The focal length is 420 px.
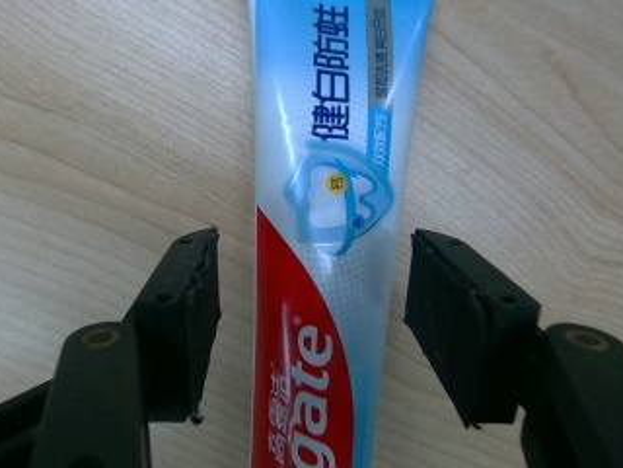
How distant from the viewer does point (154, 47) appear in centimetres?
13.1

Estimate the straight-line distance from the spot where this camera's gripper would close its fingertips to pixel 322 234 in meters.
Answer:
0.008

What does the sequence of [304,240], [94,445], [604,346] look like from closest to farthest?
[94,445] < [604,346] < [304,240]

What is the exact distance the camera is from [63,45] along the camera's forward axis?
0.420 feet

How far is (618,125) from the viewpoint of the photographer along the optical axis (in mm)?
146

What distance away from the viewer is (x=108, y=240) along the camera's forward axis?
13.7 centimetres

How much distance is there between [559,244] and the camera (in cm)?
15.0

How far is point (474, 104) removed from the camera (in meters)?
0.141

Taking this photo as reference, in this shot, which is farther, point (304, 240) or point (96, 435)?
point (304, 240)

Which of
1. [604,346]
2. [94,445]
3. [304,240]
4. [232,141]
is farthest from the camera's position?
[232,141]

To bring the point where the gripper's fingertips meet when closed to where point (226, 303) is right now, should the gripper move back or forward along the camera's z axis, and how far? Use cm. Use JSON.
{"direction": "forward", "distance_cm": 3.1}

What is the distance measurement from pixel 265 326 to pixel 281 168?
45 millimetres

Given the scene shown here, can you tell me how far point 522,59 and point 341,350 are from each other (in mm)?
108

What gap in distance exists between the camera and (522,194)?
0.481 ft

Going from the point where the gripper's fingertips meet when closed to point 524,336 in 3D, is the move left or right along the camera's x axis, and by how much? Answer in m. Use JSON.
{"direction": "right", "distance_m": 0.036}

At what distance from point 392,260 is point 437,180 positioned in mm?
52

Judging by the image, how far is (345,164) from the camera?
11.8cm

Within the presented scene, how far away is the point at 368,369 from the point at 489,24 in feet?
0.372

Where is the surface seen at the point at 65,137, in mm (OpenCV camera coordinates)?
(-81, -32, 132)

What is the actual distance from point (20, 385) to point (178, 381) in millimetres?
107

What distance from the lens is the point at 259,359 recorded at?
0.403 ft

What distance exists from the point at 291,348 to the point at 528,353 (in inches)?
2.41

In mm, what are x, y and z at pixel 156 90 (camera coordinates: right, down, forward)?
(-50, -46, 132)

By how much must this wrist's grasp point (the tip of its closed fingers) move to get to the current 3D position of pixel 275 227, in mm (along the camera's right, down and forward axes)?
(-10, -8, 5)

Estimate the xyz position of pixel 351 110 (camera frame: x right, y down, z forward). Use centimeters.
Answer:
(1.1, -3.4, 11.9)

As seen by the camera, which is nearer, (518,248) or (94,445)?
(94,445)

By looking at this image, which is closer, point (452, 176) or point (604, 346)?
point (604, 346)
